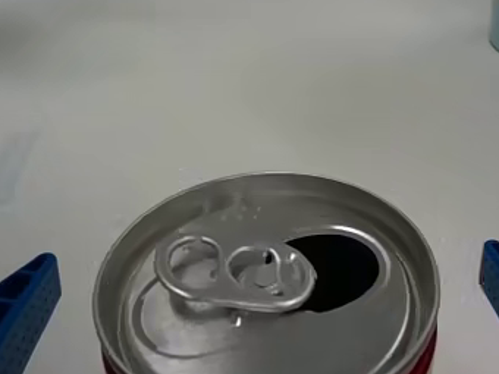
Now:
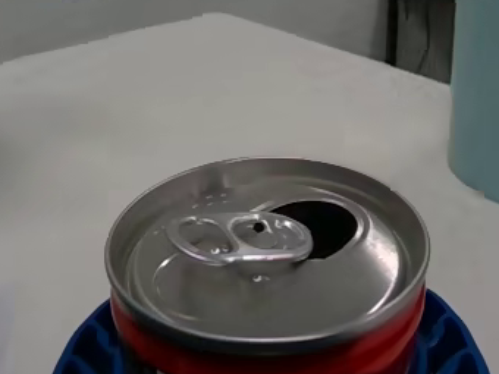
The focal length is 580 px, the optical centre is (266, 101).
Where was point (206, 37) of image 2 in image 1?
out of view
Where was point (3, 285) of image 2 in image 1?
[18, 130]
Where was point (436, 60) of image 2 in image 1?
hidden
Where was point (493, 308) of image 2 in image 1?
out of view
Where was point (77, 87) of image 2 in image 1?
out of view
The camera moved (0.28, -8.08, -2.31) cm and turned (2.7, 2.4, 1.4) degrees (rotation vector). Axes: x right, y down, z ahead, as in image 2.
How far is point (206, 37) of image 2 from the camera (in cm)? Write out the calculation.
Match in image 1: out of view, so can't triangulate
Depth by eye ≈ 84.7 cm
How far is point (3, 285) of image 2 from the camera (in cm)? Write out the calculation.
Match in image 1: (18, 130)
Lens distortion: small
Without the rotation = (18, 130) rotated by (-2.7, -2.4, -1.4) degrees = (-11, 165)
Shift in y = 165 − 285 = -120 px
Pixels from centre = 165 − 101 = 64 px
Depth = (focal length × move down − pixels from centre × move ahead) ÷ shift = (580 × (-8.08) − 64 × (-2.31)) ÷ (-120) = (-4686.4 − (-147.84)) ÷ (-120) = -4538.56 ÷ (-120) = 37.8 cm
